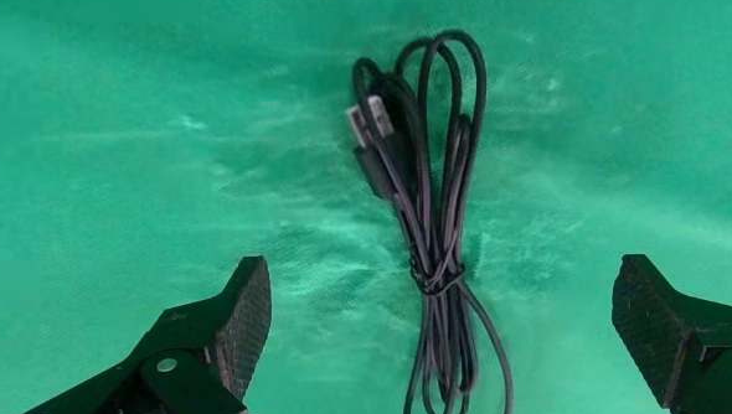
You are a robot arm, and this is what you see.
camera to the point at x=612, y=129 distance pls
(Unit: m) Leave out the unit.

0.191

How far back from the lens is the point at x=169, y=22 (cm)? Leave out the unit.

16.6

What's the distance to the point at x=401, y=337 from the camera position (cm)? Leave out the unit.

20.5

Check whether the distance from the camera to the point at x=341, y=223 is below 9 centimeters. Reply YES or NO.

NO

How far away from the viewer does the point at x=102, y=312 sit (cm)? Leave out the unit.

18.9

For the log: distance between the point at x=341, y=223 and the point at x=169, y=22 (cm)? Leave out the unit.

8.0

